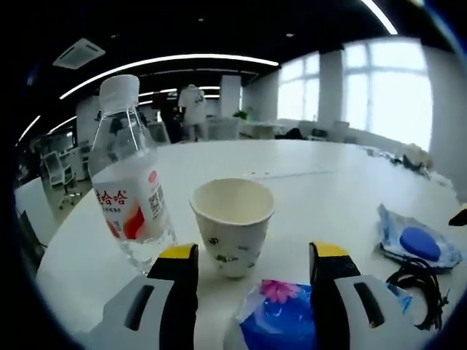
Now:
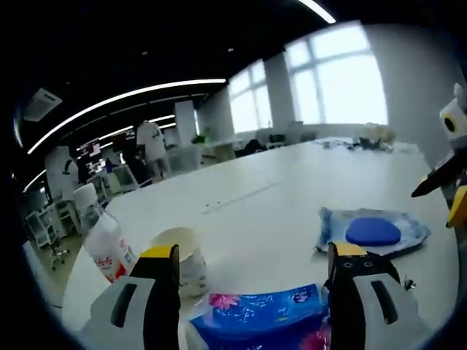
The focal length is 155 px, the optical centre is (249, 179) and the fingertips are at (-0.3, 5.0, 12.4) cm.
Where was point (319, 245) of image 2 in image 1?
[382, 242]
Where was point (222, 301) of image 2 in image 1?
[277, 291]
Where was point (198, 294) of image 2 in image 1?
[239, 276]
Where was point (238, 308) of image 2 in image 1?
[297, 302]
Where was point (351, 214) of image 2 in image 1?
[402, 220]
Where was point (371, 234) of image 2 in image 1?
[420, 245]
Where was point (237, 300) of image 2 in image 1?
[296, 292]
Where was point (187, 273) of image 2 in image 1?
[243, 245]
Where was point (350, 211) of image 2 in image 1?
[402, 218]
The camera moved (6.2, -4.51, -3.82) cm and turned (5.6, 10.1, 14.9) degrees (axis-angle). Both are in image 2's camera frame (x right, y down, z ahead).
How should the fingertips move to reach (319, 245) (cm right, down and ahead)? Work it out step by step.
Match in image 1: (382, 242)
Lens distortion: too large to triangulate
Estimated depth: about 19.6 cm
Right of the camera: about 10.4 cm
Down from the camera: about 9.7 cm
Offset = (right, down, depth) - fingertips = (10.4, 9.7, 19.6) - (-0.3, 5.0, 12.4) = (10.7, 4.7, 7.2) cm
Between the fingers? no
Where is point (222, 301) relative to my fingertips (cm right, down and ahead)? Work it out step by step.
Match in image 1: (277, 291)
Lens distortion: too large to triangulate
Estimated depth: about 13.9 cm
Right of the camera: about -3.1 cm
Down from the camera: about 14.4 cm
Offset = (right, down, depth) - fingertips = (-3.1, 14.4, 13.9) - (-0.3, 5.0, 12.4) = (-2.8, 9.4, 1.5) cm
Between the fingers? no
